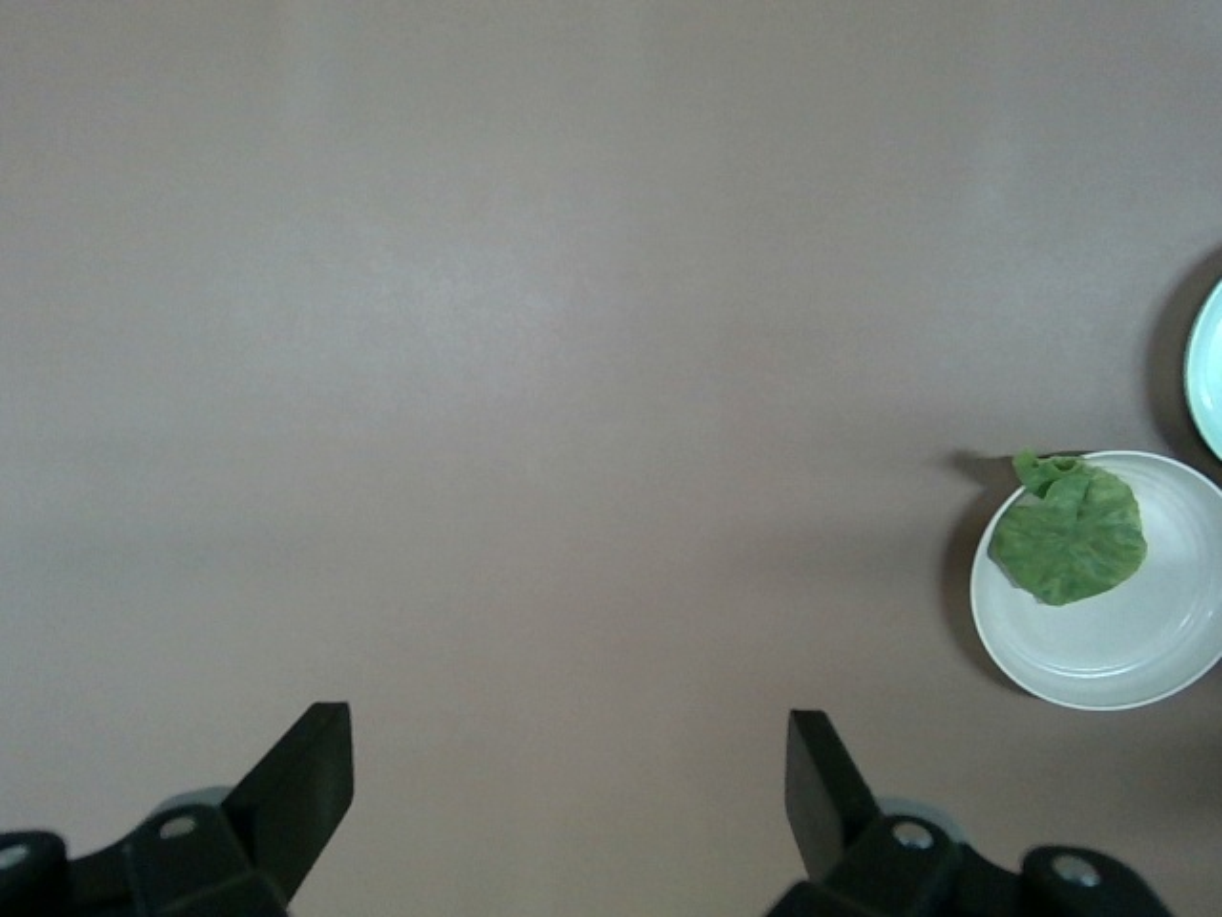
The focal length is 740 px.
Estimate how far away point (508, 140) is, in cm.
55.4
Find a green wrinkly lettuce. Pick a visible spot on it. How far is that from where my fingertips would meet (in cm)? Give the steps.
Where the fingertips would meet: at (570, 746), depth ≈ 16.4 cm
Green wrinkly lettuce: at (1066, 543), depth ≈ 54.1 cm
Ahead = object depth − fingertip depth = 54.1 − 16.4 = 37.7 cm
Right of the fingertips ≈ 34.1 cm
Down from the fingertips ≈ -0.6 cm
Straight-line distance = √(ahead² + right² + down²) = √(37.7² + 34.1² + (-0.6)²) = 50.8 cm
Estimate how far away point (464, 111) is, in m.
0.554
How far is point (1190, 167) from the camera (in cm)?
51.7
